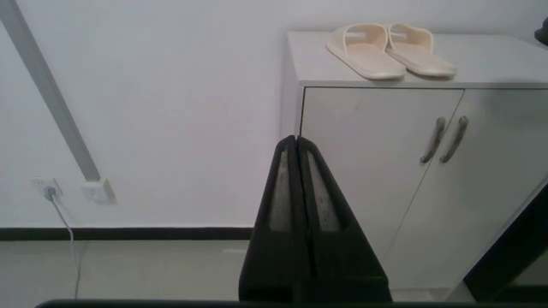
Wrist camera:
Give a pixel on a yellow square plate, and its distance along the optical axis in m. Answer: Not in the image.
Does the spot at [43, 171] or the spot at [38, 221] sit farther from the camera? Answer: The spot at [38, 221].
